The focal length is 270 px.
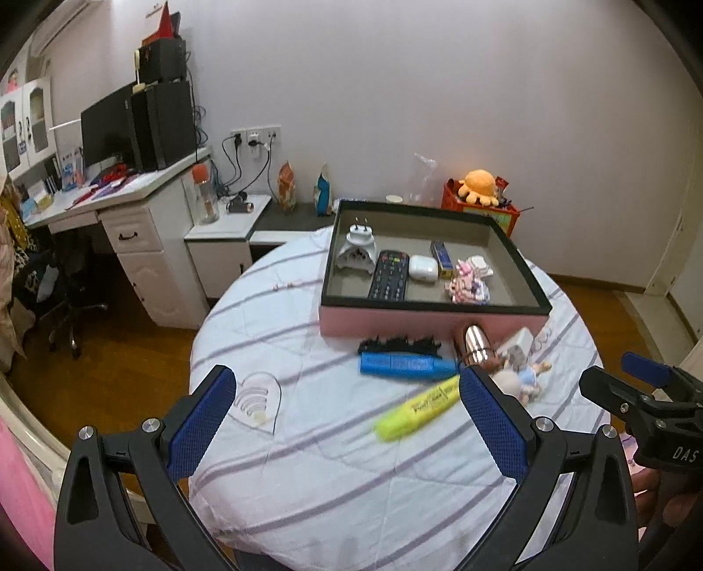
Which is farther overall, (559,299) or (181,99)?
(181,99)

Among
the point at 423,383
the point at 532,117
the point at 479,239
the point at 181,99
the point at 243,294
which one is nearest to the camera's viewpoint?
the point at 423,383

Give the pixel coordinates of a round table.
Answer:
[308, 483]

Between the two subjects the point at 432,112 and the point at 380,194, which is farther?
the point at 380,194

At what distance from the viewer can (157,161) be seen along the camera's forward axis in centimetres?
78.9

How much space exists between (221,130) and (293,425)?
51.39 inches

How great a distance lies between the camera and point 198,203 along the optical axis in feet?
3.238

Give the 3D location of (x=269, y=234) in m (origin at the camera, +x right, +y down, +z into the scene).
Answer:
(-0.303, -0.219, 1.043)

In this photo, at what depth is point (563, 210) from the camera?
115.9 cm

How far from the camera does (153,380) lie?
0.944 metres

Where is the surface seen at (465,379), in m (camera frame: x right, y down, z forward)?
(0.051, 0.038, 0.102)

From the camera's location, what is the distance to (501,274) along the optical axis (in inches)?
15.19

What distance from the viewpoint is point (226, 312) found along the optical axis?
1.043 ft

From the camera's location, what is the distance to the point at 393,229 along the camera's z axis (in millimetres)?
455

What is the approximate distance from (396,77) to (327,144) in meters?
0.438

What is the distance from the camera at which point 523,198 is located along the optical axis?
115.6 cm

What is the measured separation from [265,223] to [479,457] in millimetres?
1111

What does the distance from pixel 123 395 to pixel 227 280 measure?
30.18 inches
